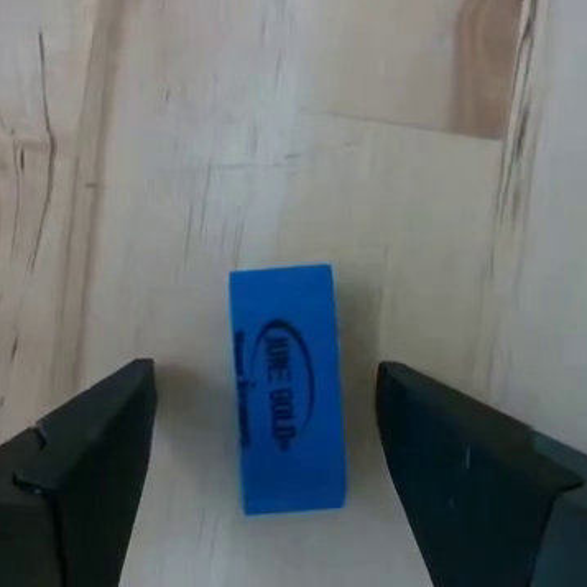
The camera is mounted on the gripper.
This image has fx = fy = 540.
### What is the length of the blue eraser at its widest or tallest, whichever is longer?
42 millimeters

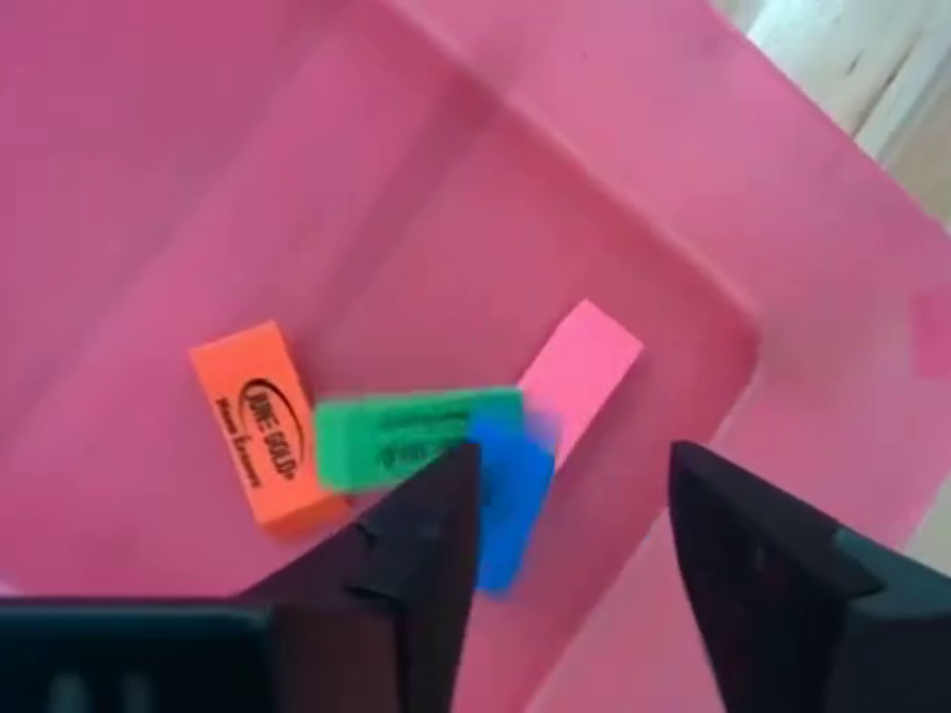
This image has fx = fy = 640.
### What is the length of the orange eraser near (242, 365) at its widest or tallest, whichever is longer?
49 millimeters

